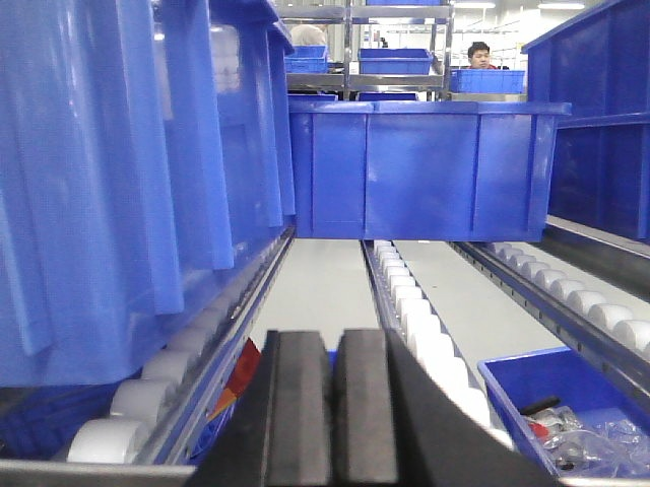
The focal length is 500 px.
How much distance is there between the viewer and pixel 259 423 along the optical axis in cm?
7.9

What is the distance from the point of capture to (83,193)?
189mm

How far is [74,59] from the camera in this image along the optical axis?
0.592ft

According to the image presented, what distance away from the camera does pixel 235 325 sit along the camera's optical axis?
1.281 feet

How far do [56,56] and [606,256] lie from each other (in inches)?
21.81

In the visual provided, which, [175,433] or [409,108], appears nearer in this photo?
[175,433]

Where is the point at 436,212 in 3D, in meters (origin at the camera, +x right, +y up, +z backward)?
(0.141, 0.019, -0.637)

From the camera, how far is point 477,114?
0.602 meters

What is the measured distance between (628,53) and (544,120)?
17.3 centimetres

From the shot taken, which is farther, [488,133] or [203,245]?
[488,133]

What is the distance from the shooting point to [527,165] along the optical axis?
0.619 meters

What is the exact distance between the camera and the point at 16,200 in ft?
0.619

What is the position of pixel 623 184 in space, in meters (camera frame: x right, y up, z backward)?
(0.374, 0.054, -0.636)

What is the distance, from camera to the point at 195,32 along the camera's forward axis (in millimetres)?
252

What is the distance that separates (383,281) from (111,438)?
318 millimetres

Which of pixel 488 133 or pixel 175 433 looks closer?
pixel 175 433

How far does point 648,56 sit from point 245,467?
0.503 m
